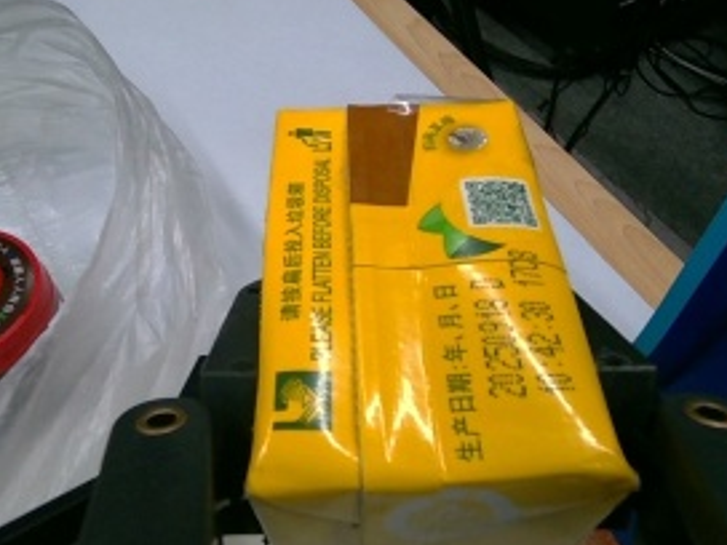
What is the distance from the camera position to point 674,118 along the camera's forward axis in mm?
1536

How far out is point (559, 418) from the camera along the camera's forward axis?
2.59 inches

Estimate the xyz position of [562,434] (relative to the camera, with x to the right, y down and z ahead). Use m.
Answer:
(0.022, 0.018, 0.065)

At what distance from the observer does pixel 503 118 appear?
89 mm

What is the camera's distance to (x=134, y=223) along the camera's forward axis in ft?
0.657

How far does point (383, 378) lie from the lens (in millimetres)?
69

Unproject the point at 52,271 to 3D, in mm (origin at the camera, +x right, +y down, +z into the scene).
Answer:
(-170, -1, 311)

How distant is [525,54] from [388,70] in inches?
51.63

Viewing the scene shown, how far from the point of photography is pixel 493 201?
8.1cm

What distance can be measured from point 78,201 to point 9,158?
5.2cm

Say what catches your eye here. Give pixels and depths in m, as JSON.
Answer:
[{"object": "yellow drink carton", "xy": [431, 345], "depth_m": 0.071}]

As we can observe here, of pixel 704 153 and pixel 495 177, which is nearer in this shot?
pixel 495 177

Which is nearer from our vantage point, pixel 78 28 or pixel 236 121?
pixel 78 28

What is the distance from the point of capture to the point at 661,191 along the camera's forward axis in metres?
1.378

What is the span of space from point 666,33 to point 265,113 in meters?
1.672

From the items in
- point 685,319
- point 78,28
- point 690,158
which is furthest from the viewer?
point 690,158

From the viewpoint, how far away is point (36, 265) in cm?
22.9

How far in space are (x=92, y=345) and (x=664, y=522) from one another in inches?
6.95
